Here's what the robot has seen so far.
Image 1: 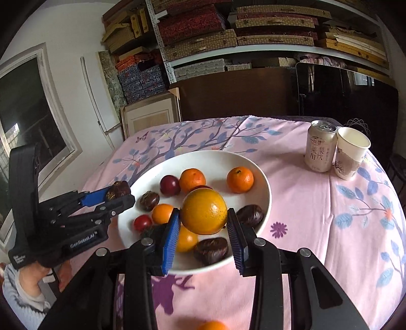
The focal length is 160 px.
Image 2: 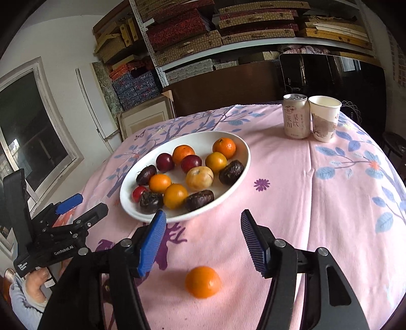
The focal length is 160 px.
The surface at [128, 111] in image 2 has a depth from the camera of 129 centimeters.
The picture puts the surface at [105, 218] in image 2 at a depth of 28 centimeters.
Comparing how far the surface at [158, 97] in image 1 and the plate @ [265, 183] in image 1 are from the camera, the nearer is the plate @ [265, 183] in image 1.
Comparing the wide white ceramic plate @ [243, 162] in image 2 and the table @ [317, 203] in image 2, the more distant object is the wide white ceramic plate.
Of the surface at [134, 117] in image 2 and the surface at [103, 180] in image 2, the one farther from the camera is the surface at [134, 117] in image 2.
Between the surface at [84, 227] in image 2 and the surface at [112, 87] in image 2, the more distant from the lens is the surface at [112, 87] in image 2.
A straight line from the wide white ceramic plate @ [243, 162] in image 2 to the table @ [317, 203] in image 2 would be 13 centimeters long.
